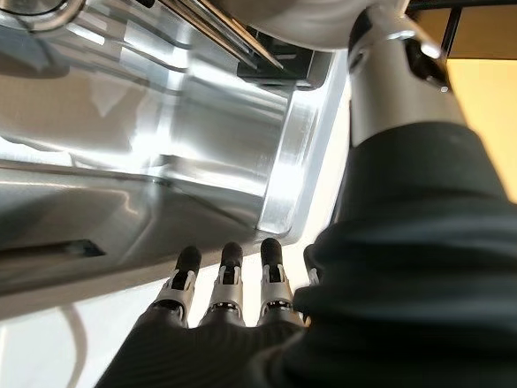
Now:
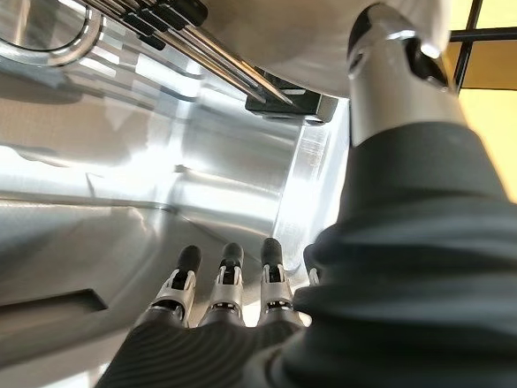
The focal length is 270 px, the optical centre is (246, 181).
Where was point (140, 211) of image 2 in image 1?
[133, 184]
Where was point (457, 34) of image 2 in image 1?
[445, 0]
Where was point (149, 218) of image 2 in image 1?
[143, 191]
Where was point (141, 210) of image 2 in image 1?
[135, 183]
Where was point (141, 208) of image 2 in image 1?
[135, 180]
